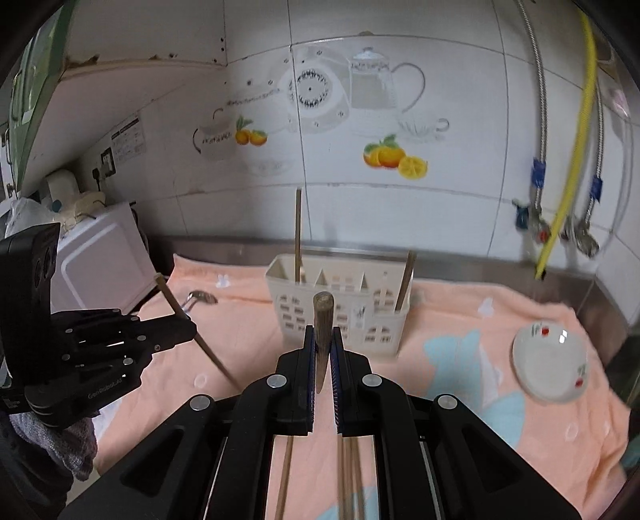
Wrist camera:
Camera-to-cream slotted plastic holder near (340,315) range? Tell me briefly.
I'd say 31.8cm.
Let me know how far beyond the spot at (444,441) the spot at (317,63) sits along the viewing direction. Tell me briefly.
by 22.6cm
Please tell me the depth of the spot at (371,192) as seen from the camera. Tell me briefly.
Looks like 37.8cm.
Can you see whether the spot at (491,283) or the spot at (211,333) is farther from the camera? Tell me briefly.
The spot at (211,333) is the farther one.
